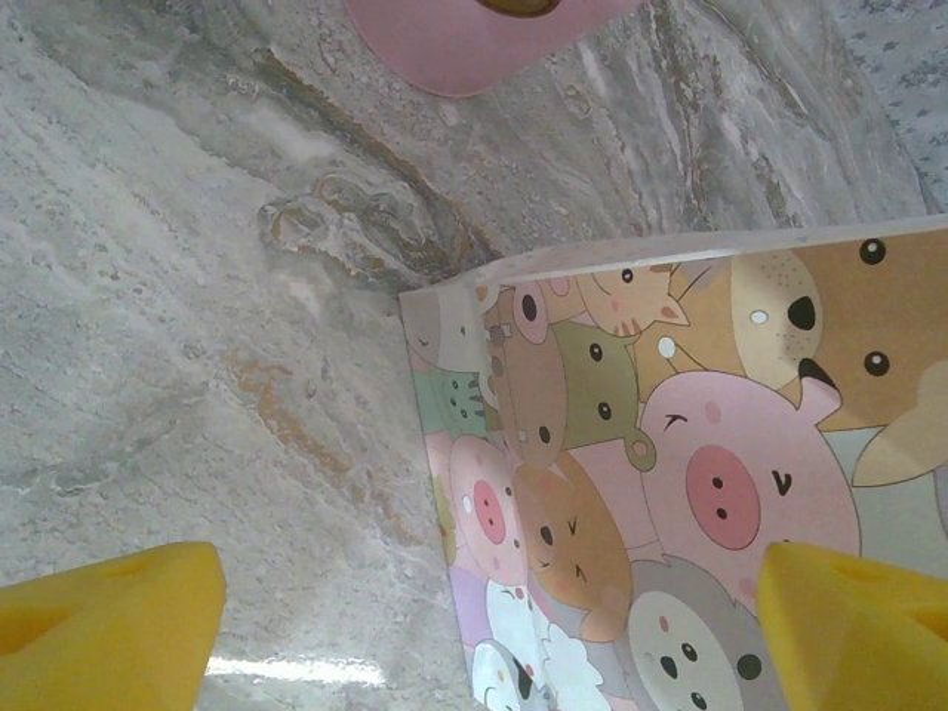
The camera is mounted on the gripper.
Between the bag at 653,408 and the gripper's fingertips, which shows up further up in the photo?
The bag at 653,408.
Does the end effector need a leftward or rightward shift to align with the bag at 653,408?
Right.
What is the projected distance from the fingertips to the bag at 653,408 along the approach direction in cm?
6.9 centimeters.
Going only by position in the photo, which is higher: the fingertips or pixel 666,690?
The fingertips.
